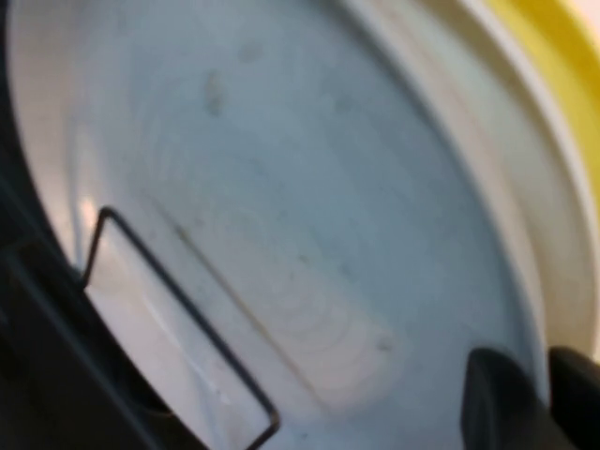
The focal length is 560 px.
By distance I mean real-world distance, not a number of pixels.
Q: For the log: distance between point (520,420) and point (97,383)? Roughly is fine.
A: The real-world distance between point (520,420) and point (97,383) is approximately 8 inches.
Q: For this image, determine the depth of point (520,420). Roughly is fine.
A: Along the camera's viewing axis, point (520,420) is 3 inches out.
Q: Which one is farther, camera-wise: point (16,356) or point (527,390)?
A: Between point (16,356) and point (527,390), the one lying at greater depth is point (16,356).
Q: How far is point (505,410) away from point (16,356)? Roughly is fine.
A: Point (505,410) and point (16,356) sit about 9 inches from each other.
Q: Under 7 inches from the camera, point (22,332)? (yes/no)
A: No
